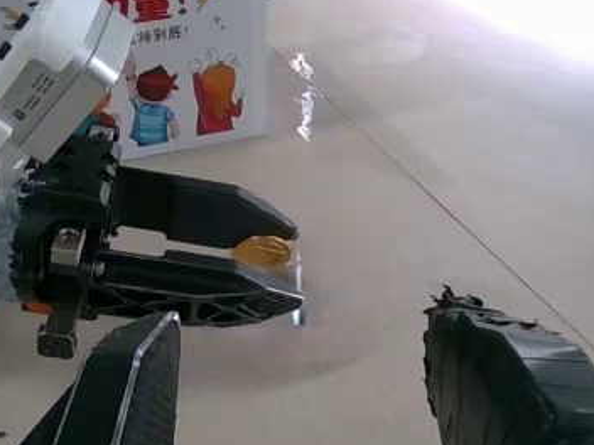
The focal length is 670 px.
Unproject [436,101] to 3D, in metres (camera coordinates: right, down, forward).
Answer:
(0.087, -0.075, 0.439)

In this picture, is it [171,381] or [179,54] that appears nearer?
[171,381]

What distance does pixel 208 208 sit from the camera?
0.24 metres

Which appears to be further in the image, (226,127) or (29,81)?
(226,127)

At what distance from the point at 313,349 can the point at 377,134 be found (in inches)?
7.29

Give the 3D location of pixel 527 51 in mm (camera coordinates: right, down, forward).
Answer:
(167, -124, 514)

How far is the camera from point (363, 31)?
54.9 cm

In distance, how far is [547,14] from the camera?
1.919 feet

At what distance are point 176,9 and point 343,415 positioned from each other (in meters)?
0.21

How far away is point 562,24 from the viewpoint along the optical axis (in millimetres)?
564

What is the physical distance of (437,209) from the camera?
0.33 meters

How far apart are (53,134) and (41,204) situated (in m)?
0.02

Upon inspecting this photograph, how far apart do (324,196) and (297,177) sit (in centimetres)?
2.0

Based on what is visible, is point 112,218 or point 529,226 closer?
point 112,218

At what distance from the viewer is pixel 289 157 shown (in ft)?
1.20

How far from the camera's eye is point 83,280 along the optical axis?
19.5 cm

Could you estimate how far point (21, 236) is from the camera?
0.19m

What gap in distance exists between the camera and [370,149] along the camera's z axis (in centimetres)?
38.1

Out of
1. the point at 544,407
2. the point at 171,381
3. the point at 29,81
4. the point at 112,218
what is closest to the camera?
the point at 544,407

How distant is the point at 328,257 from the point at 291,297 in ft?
0.26

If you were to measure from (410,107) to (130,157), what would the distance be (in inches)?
7.08

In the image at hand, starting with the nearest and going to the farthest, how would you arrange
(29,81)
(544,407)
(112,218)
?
(544,407) → (29,81) → (112,218)

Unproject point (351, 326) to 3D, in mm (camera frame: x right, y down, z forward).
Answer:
(21, 40, 258)
